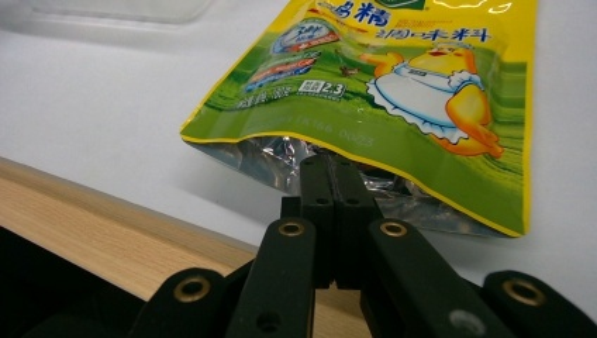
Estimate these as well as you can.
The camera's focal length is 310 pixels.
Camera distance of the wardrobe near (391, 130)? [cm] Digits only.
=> Can't see any wardrobe.
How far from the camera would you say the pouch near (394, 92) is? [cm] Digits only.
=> 14.2
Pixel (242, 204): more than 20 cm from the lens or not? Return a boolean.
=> False
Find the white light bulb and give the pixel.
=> Not visible.
